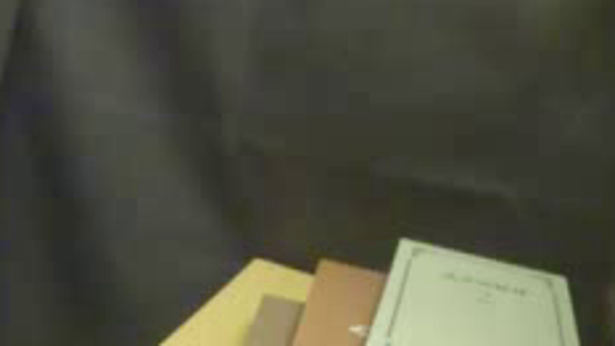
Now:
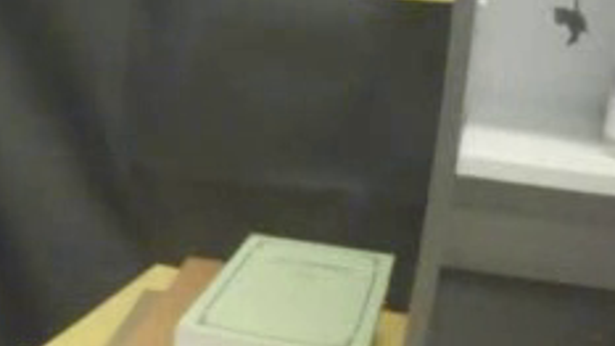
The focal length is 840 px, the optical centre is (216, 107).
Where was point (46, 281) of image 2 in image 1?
[121, 268]
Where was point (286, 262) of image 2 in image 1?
[453, 279]
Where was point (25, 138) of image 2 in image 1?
[118, 96]
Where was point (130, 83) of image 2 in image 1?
[257, 43]
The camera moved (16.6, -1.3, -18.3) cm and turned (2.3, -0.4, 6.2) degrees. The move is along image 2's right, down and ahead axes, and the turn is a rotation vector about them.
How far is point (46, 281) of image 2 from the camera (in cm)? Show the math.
Match in image 1: (121, 268)
Lens distortion: too large to triangulate
Depth ≈ 121.3 cm
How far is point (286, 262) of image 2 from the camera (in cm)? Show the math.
Match in image 1: (453, 279)
Lens distortion: too large to triangulate
Depth ≈ 92.8 cm
